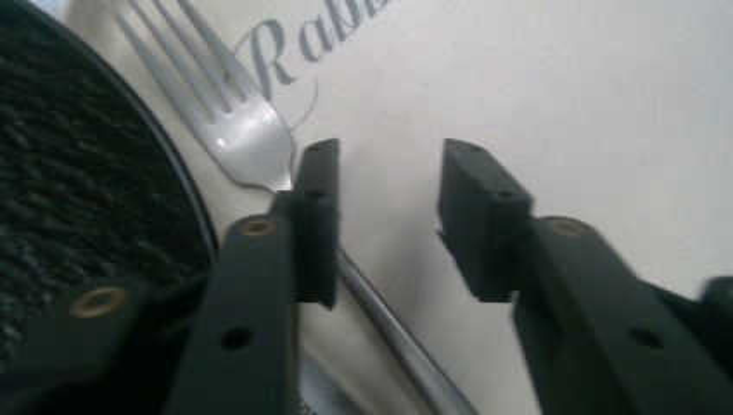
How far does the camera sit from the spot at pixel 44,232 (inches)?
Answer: 3.9
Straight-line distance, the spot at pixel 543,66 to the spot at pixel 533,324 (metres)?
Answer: 0.098
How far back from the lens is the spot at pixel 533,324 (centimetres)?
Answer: 7.3
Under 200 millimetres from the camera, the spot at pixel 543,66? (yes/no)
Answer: Yes.
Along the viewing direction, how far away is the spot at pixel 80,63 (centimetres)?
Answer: 9.3
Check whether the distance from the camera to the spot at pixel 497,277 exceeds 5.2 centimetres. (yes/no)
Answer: Yes.
